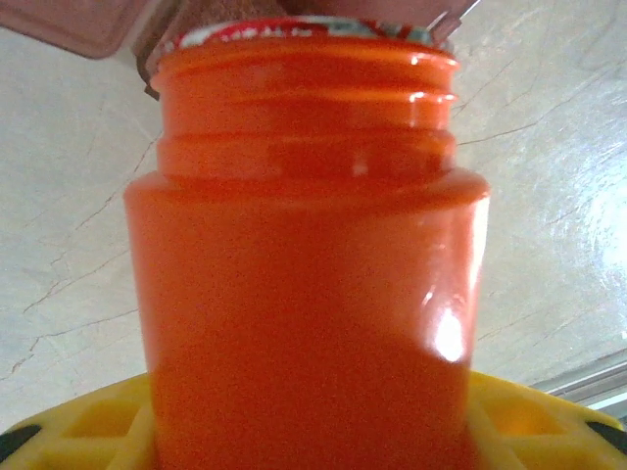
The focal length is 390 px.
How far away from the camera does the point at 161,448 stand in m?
0.061

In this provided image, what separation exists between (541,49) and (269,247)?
9.6 cm

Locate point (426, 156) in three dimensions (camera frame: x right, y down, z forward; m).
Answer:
(0.017, -0.011, 0.054)

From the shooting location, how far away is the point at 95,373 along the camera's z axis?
162mm

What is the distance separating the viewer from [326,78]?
4.7 cm

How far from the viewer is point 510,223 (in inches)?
5.54

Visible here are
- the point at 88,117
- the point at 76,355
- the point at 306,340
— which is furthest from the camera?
the point at 76,355

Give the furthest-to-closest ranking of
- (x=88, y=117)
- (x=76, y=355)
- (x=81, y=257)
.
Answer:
(x=76, y=355)
(x=81, y=257)
(x=88, y=117)

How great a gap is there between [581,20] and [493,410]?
0.313 ft

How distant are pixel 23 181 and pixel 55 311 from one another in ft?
0.181

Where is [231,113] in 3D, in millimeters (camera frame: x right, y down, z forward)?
(-10, -16, 50)

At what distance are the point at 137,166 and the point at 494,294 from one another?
15.1 centimetres

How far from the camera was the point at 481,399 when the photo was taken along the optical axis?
0.067 metres

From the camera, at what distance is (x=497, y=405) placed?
0.217ft

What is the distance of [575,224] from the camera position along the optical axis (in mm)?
147

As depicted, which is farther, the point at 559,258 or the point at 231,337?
the point at 559,258

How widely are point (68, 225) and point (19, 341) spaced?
0.210 ft

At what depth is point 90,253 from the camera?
11.9 cm

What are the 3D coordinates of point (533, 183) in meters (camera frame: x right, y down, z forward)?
(0.076, -0.018, 0.129)

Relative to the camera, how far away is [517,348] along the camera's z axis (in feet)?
0.688

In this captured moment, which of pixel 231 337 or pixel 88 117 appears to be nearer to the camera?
pixel 231 337

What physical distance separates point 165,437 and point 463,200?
57 mm

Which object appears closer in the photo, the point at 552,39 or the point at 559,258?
the point at 552,39
